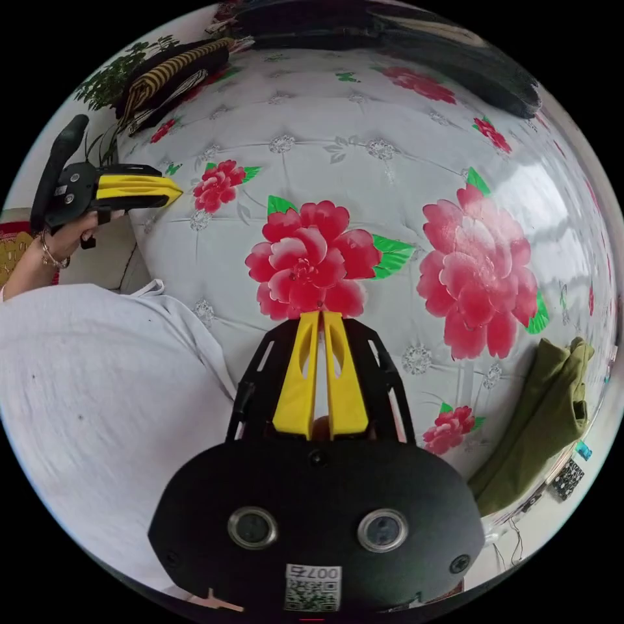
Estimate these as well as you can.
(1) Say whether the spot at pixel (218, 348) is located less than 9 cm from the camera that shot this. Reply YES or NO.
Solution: NO
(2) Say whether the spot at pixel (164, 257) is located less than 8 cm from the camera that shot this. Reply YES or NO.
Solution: NO
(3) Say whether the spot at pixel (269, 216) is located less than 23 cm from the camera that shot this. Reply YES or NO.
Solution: YES
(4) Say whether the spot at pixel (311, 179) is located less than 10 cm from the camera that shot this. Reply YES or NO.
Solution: NO
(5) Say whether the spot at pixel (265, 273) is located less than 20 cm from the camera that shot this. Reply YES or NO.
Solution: YES
